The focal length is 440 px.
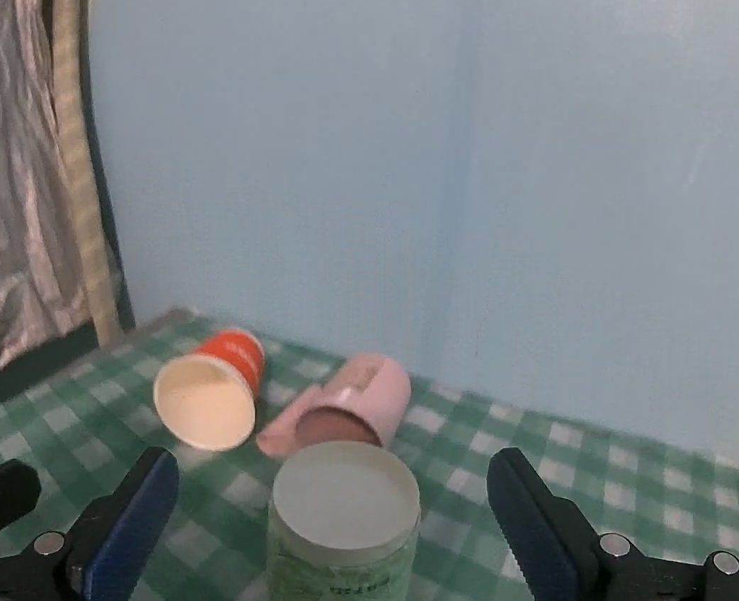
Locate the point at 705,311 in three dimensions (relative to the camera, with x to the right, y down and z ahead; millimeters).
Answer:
(322, 2, 331)

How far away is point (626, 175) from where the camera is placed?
32.9cm

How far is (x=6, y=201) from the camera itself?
0.451 metres

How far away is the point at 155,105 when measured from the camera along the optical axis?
49.6cm

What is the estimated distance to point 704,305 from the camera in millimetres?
330

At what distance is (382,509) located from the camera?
0.154 metres

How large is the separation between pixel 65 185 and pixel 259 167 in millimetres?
327

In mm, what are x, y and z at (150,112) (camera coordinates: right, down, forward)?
(-289, -261, 505)

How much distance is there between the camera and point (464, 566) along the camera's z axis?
261 mm

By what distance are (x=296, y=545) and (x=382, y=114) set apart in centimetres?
37.5

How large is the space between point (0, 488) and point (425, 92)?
413mm

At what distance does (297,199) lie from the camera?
0.466m

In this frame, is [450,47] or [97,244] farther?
[97,244]

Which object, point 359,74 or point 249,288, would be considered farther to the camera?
point 249,288

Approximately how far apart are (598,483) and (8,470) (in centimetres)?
42.1

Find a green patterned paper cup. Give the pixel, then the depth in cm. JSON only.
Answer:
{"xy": [340, 560], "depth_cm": 13.7}

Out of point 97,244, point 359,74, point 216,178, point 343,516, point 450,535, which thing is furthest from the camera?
point 97,244

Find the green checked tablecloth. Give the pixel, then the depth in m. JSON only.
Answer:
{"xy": [602, 466], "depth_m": 0.361}

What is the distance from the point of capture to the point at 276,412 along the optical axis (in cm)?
40.1
